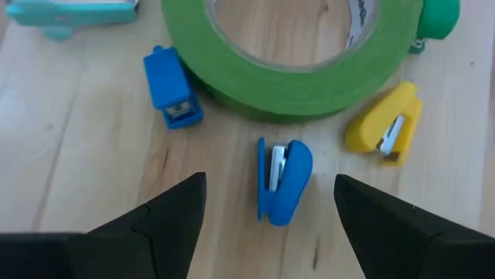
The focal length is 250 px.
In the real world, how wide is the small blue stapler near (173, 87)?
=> 0.017 m
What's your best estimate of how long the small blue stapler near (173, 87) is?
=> 0.039 m
